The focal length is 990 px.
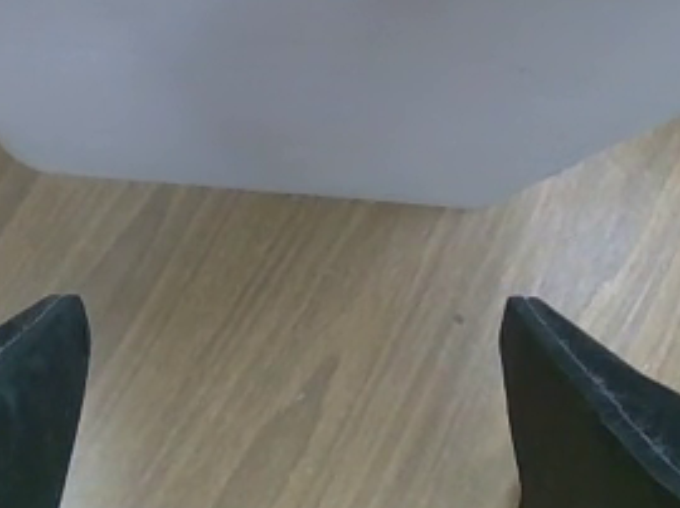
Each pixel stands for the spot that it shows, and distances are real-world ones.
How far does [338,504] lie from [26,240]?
14.0 cm

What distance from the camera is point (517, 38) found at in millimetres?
170

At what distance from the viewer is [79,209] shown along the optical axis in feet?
1.114

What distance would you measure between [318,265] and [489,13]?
19.9 centimetres

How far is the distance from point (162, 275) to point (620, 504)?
0.264 metres

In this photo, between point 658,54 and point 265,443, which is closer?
point 658,54

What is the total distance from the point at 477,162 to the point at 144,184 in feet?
0.416

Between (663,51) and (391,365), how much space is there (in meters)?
0.198

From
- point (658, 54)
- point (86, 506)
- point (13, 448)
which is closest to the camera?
point (13, 448)

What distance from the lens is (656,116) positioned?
217 mm

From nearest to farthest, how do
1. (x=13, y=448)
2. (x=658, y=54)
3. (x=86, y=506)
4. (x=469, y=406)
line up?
1. (x=13, y=448)
2. (x=658, y=54)
3. (x=86, y=506)
4. (x=469, y=406)

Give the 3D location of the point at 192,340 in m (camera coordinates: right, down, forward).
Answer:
(-0.051, 0.029, 0.341)

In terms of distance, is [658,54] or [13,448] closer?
[13,448]

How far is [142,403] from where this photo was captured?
13.26 inches

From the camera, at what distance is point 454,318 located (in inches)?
14.04

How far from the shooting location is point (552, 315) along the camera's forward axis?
0.445 feet

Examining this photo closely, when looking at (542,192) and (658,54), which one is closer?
(658,54)

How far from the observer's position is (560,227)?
0.366 meters

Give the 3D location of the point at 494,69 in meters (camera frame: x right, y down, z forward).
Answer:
(0.030, -0.036, 0.188)

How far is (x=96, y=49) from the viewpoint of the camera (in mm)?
190

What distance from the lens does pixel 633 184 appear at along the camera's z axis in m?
0.372

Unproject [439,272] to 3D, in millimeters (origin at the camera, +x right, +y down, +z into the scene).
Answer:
(36, 6, 357)
